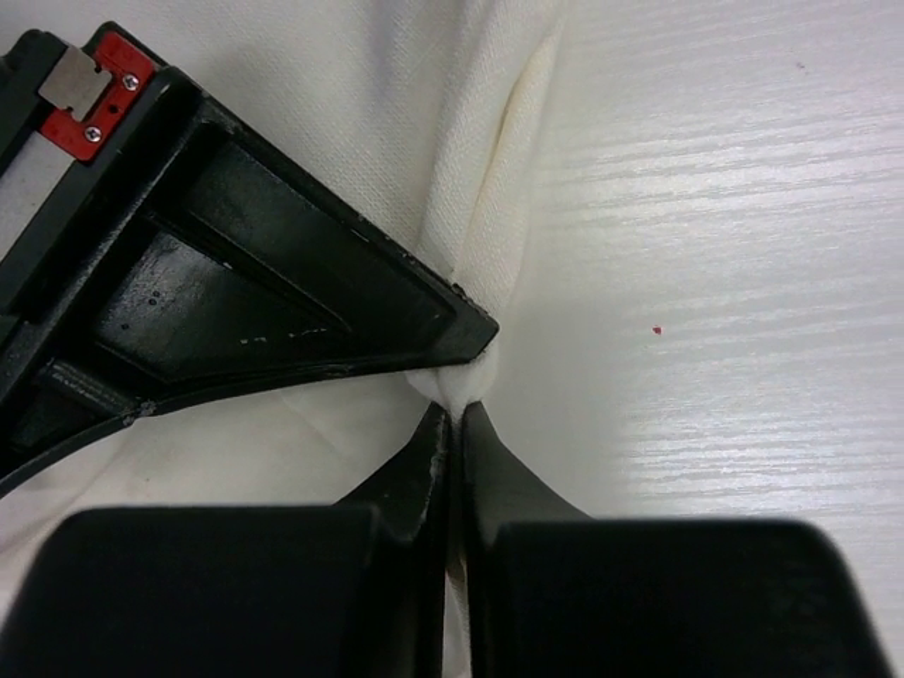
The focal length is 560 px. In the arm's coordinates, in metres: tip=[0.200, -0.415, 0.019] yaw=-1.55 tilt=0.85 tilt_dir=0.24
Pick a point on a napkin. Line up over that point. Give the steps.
Napkin: at (488, 157)
Going straight down, the gripper lands at: (461, 405)
Gap right in the picture ~ 0.009 m
Gap up in the picture ~ 0.067 m
Picture right, in the arm's axes = (cos(yaw), sin(yaw)) = (cos(-1.55), sin(-1.55)) = (0.021, -1.000)
Picture up, in the arm's axes = (-sin(yaw), cos(yaw)) = (1.000, 0.021)
Move = gap right * picture right + gap up * picture up = 0.009 * (0.021, -1.000) + 0.067 * (1.000, 0.021) = (0.067, -0.008) m
Target = tip + move = (0.200, -0.415) + (0.067, -0.008) = (0.267, -0.423) m
Distance to move = sqrt(0.067**2 + (-0.008)**2) = 0.067 m
Lined up to begin with (within 0.02 m)? 0.067 >= 0.02, so no
